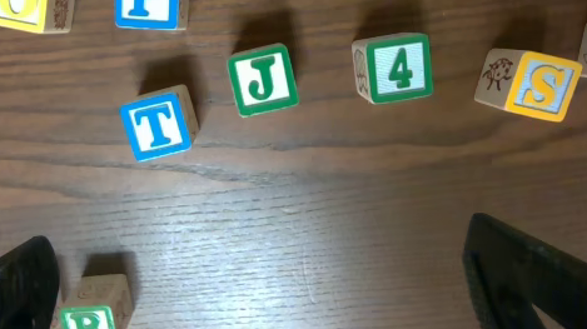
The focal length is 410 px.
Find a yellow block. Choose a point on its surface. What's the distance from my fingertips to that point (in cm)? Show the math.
Where the fingertips would meet: pixel (246, 262), depth ≈ 9.5 cm
Yellow block: pixel (547, 73), depth ≈ 19.1 cm
Ahead = object depth - fingertip depth = 19.1 - 9.5 = 9.6 cm
Right of the fingertips ≈ 14.3 cm
Down from the fingertips ≈ -5.4 cm
Straight-line distance = sqrt(ahead^2 + right^2 + down^2) = sqrt(9.6^2 + 14.3^2 + (-5.4)^2) = 18.1 cm
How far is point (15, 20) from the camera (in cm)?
19.5
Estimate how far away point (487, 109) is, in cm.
22.6
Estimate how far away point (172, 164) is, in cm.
23.8
